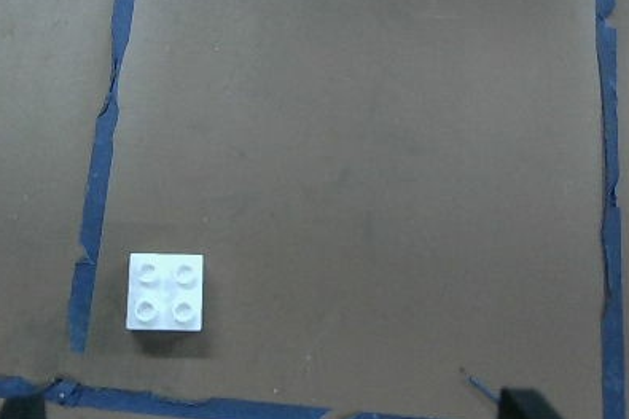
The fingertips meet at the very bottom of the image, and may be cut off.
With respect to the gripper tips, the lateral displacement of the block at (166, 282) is three centimetres left.
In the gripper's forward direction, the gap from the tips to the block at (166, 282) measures fifteen centimetres.
